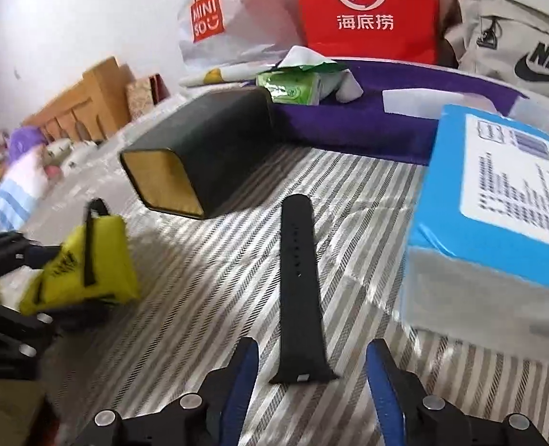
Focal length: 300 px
does the black strap at 302,280 exceed 10 in in distance from the camera
Reply YES or NO.
NO
does the surface at 252,367 exceed 6 in in distance from the camera
Reply YES or NO.
NO
does the blue tissue pack at 508,213 exceed 2 in in distance from the camera
Reply YES or NO.
YES
